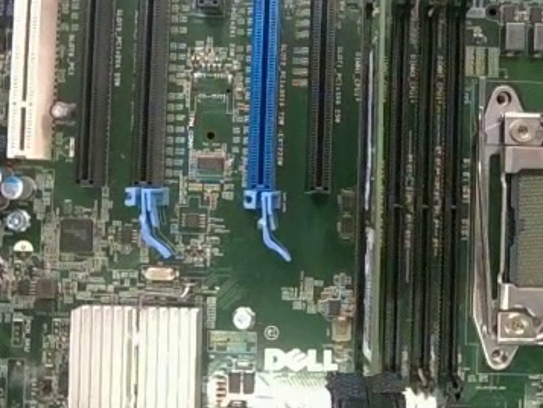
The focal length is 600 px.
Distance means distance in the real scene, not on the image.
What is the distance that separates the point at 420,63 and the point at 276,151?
0.063 meters

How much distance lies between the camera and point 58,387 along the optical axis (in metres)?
0.232

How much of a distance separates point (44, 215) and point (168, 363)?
71mm

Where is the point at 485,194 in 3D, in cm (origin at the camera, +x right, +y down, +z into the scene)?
(7.9, -0.4, 21.5)

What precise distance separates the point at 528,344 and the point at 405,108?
0.321ft

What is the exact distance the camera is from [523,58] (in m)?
0.214

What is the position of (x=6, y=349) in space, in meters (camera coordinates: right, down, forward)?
(-0.096, 0.053, 0.233)

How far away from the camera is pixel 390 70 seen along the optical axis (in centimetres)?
21.8

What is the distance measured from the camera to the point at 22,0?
214 millimetres

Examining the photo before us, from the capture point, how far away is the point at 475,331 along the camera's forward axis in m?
0.218

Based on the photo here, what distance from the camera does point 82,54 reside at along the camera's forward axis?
0.718 ft

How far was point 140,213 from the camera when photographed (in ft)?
0.743

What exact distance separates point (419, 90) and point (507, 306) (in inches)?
3.37

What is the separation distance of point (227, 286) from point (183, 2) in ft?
0.352

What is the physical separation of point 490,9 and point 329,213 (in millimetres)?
98

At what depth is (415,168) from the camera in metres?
0.217

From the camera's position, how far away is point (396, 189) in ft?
0.714

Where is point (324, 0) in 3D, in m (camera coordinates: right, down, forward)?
(0.020, -0.075, 0.215)
